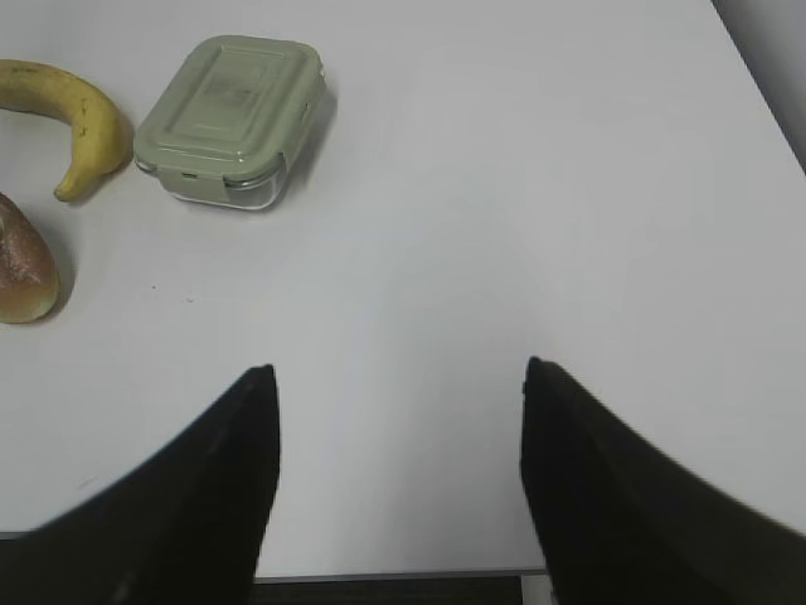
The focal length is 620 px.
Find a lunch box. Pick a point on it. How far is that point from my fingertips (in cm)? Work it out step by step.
Where the fingertips would meet: at (399, 409), depth ≈ 12.1 cm
Lunch box: at (233, 116), depth ≈ 40.4 cm
Ahead = object depth − fingertip depth = 40.4 − 12.1 = 28.3 cm
Right of the fingertips ≈ -11.1 cm
Down from the fingertips ≈ -13.1 cm
Total distance = √(ahead² + right² + down²) = √(28.3² + (-11.1)² + (-13.1)²) = 33.1 cm
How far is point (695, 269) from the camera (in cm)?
39.3
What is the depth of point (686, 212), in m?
0.418
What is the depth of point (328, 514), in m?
0.315
